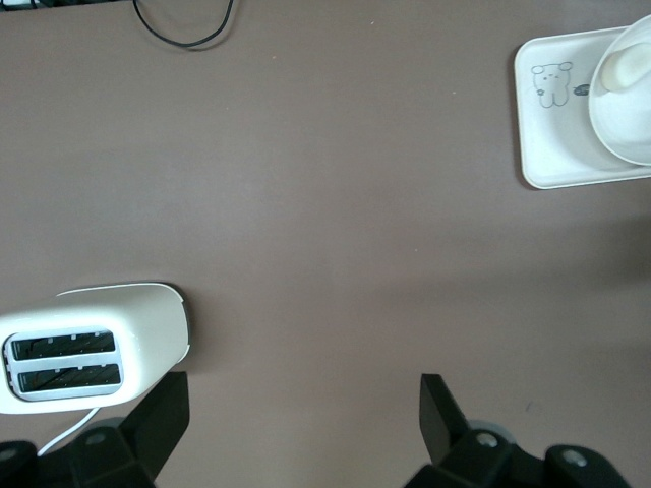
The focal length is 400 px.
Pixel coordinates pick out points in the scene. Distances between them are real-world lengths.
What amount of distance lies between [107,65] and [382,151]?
1.452ft

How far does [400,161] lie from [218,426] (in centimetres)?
52.3

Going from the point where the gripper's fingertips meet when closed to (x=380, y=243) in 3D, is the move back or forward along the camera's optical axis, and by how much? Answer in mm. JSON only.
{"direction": "forward", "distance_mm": 453}

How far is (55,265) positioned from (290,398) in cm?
43.6

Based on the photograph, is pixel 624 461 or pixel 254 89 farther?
pixel 624 461

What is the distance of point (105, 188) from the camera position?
61.6cm

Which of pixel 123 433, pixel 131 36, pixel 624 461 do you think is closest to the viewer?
pixel 123 433

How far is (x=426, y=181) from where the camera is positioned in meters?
0.61

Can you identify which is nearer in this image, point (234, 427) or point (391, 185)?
point (391, 185)

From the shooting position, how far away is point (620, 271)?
615 millimetres

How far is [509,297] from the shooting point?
62.2cm

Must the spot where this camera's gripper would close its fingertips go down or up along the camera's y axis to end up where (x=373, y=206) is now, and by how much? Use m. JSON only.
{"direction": "up", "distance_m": 0.127}

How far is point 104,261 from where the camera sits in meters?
0.63

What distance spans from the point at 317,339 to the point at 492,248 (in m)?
0.31

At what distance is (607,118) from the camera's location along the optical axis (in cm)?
58.9

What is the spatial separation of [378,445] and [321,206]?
404 millimetres

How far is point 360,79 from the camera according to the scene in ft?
1.95

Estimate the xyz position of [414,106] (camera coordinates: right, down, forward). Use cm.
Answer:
(13.0, -21.6, 59.7)

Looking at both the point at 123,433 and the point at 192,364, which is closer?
the point at 123,433

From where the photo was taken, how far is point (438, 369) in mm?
635

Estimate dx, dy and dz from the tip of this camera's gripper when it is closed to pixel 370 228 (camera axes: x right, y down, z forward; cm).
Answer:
(7.6, -9.4, 45.1)

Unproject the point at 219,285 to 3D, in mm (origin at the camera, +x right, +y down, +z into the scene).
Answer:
(-174, 59, 628)

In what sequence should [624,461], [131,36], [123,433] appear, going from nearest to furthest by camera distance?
[123,433], [131,36], [624,461]

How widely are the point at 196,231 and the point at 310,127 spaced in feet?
0.79

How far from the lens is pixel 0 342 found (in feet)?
1.56

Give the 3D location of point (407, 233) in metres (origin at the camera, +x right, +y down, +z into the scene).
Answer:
(0.123, -0.023, 0.615)

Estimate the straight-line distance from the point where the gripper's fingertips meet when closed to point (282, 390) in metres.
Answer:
0.51
